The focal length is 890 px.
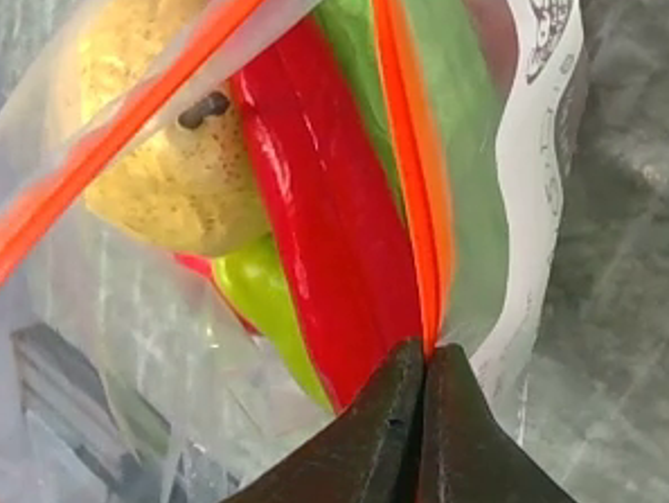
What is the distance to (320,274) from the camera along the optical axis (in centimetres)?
19.0

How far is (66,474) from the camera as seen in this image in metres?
0.760

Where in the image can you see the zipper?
(408, 125)

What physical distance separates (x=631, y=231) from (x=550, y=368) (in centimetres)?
6.7

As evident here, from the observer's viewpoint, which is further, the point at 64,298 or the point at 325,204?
the point at 64,298

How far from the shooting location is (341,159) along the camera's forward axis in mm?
189

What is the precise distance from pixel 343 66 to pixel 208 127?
36mm

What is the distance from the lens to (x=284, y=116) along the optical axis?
0.192m

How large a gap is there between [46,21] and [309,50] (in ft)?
1.472

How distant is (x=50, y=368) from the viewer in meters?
0.739

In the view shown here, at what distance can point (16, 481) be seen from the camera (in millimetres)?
832

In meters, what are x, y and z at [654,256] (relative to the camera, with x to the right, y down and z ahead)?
(0.101, 0.001, 0.270)

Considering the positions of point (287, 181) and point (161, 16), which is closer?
point (287, 181)

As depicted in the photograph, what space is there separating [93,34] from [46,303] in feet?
1.789

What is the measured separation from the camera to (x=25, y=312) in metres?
0.779

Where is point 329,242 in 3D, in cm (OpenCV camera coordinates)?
(-0.1, -0.2, 18.9)

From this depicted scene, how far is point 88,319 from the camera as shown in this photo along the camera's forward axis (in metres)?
0.663

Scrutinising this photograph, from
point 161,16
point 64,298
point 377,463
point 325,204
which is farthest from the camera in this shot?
point 64,298
